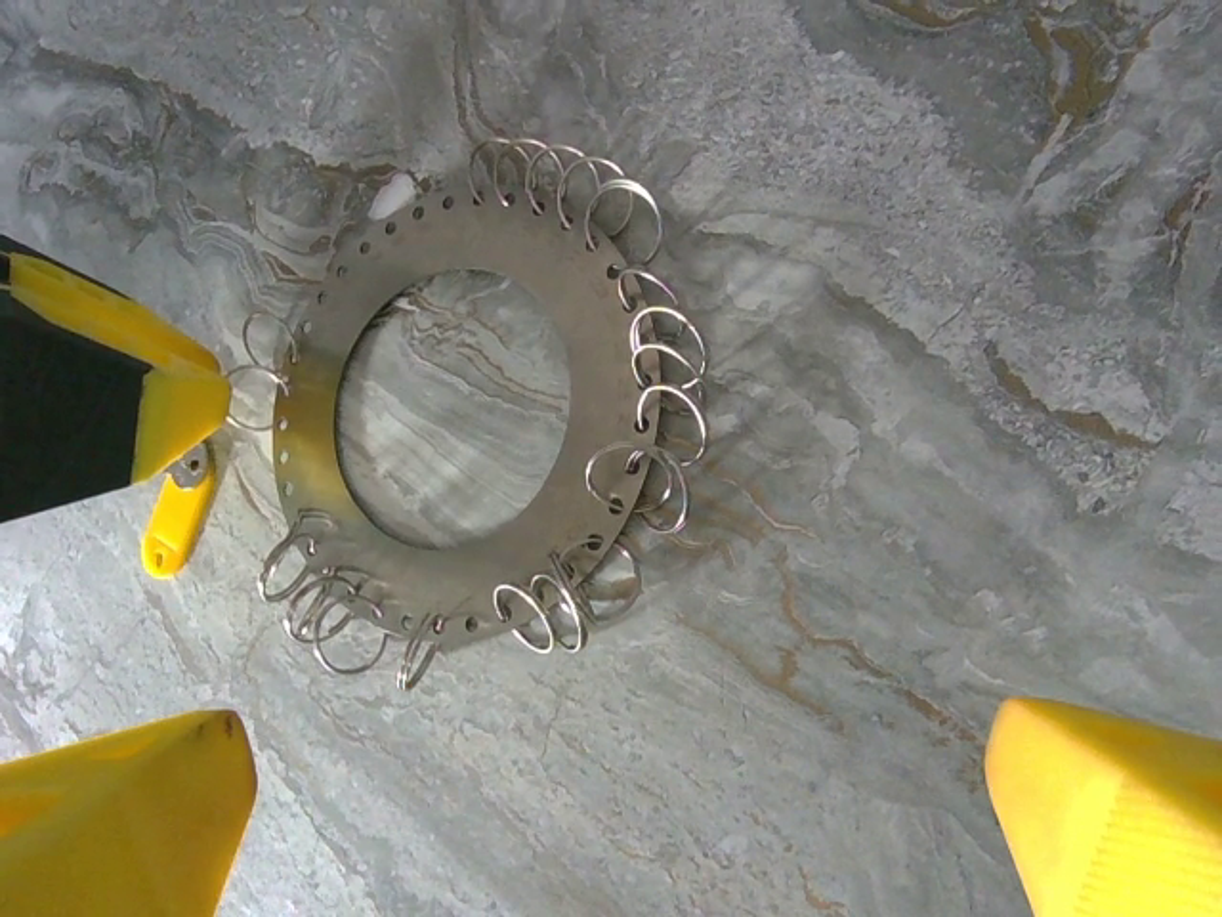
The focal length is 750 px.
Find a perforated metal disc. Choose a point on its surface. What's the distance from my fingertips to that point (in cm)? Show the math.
Where the fingertips would meet: pixel (621, 742), depth ≈ 9.3 cm
Perforated metal disc: pixel (440, 234), depth ≈ 23.9 cm
Ahead = object depth − fingertip depth = 23.9 − 9.3 = 14.6 cm
Right of the fingertips ≈ -5.7 cm
Down from the fingertips ≈ -10.8 cm
Total distance = √(ahead² + right² + down²) = √(14.6² + (-5.7)² + (-10.8)²) = 19.0 cm
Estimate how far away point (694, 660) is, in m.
0.188
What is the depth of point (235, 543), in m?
0.256
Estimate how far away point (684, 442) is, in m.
0.198
